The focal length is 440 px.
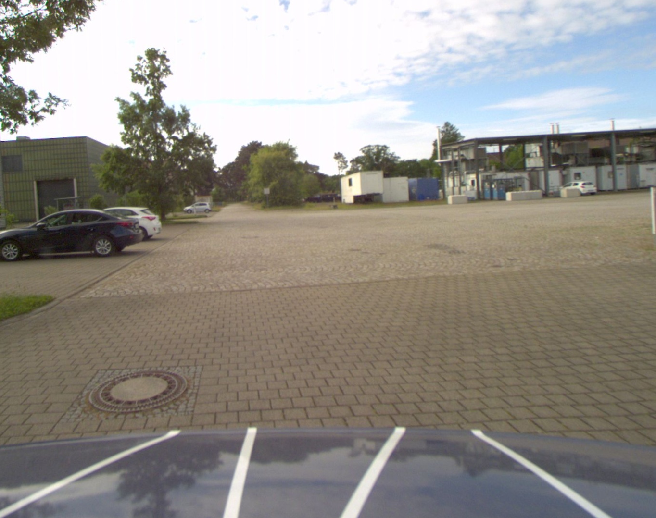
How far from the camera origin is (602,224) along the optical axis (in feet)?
58.4

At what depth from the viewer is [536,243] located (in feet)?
44.0

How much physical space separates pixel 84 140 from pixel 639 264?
177 ft

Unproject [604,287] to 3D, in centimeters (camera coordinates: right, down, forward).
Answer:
(412, 37, 769)

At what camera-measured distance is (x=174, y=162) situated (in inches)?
1359

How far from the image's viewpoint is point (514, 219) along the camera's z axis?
72.8ft

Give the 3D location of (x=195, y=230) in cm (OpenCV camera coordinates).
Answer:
(-774, -158, 2422)

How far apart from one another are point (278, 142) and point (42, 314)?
62471 mm

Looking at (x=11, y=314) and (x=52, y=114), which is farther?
(x=52, y=114)

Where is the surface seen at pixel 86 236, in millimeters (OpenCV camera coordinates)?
(-7065, -623, 11734)

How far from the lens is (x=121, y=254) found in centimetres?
1345

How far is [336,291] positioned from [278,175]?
5676cm

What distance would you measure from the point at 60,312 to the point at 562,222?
742 inches

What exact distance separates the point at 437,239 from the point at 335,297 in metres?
9.84

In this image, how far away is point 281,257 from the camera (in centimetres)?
1216

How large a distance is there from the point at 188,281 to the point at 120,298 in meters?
1.68

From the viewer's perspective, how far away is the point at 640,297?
7.08 meters

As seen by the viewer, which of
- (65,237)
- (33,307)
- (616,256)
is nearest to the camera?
(33,307)

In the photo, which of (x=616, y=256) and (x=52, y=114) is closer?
(x=52, y=114)

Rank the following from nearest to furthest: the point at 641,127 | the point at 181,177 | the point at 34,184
the point at 181,177
the point at 34,184
the point at 641,127

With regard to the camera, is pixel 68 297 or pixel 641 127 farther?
pixel 641 127

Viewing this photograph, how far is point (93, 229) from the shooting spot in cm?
1181

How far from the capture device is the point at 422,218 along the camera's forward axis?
1069 inches
